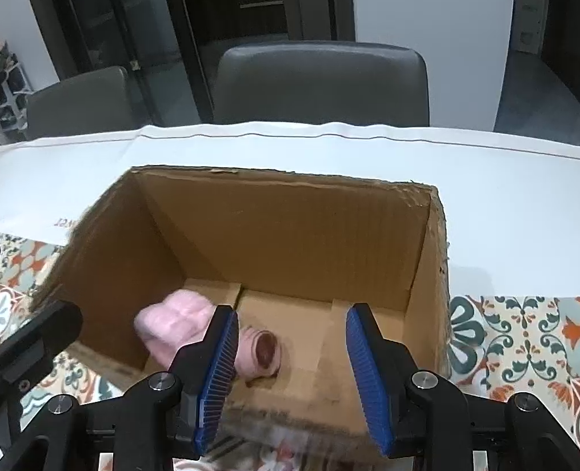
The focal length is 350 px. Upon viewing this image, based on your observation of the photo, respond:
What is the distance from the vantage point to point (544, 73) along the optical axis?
2.114m

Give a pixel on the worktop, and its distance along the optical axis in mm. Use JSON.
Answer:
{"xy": [572, 342], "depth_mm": 242}

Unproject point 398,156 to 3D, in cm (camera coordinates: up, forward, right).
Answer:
(10.5, 45.0, 14.6)

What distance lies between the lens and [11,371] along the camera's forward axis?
78 millimetres

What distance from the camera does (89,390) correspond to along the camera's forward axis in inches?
11.03

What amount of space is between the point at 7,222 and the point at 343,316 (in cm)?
58.9

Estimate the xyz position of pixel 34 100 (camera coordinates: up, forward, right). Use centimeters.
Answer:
(32.7, 65.5, -63.6)

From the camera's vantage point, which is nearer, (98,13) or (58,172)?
(58,172)

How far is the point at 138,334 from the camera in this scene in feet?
0.889

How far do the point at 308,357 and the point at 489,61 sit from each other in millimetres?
1262

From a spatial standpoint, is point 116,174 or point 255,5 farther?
point 255,5

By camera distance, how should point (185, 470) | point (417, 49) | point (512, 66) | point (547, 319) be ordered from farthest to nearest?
point (512, 66)
point (417, 49)
point (547, 319)
point (185, 470)

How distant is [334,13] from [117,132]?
889mm

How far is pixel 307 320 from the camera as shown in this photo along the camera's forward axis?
11.98 inches

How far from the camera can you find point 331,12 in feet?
3.593

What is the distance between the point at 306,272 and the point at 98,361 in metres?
0.176

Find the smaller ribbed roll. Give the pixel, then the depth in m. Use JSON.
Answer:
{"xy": [260, 351], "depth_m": 0.259}

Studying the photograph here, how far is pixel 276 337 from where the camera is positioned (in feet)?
0.978

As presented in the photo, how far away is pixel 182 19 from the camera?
1.239 metres
